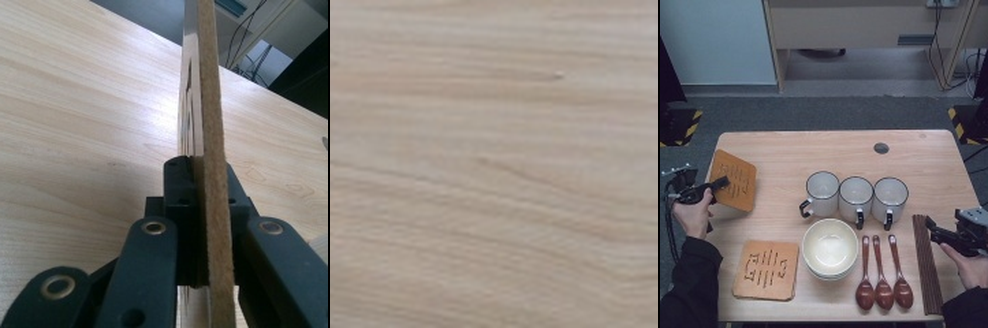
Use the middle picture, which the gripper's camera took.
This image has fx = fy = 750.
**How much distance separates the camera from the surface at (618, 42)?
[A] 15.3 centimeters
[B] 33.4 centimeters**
B

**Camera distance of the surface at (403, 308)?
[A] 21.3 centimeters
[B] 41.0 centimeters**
A

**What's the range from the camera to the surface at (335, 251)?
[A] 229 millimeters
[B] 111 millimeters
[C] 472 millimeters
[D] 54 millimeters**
A

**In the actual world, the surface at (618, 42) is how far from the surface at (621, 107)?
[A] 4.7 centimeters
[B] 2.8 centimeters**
A

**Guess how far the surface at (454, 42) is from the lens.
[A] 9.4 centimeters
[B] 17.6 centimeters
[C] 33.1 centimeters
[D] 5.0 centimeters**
C

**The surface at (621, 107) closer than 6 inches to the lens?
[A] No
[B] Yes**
A

